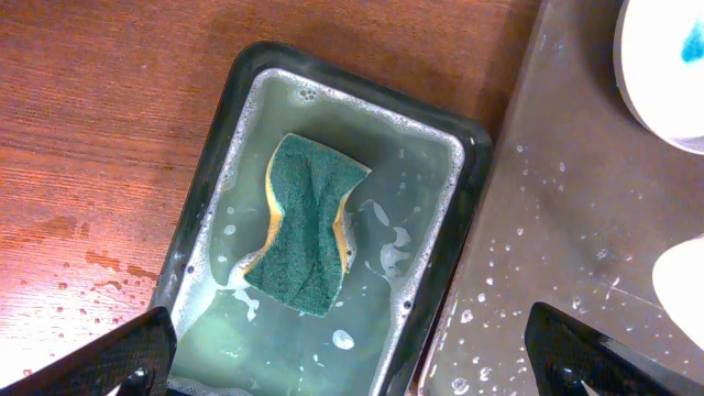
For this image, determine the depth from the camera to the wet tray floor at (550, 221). 297 millimeters or so.
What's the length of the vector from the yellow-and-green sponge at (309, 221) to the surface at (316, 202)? About 14 millimeters apart.
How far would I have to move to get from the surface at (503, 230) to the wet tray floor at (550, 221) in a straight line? Straight line: 42 millimeters.
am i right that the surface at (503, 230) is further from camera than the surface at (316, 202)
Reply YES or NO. YES
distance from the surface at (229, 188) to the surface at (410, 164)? Estimated: 140 millimeters.
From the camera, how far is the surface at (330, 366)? Approximately 281 millimeters.
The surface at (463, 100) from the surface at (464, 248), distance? Estimated: 120 millimeters.
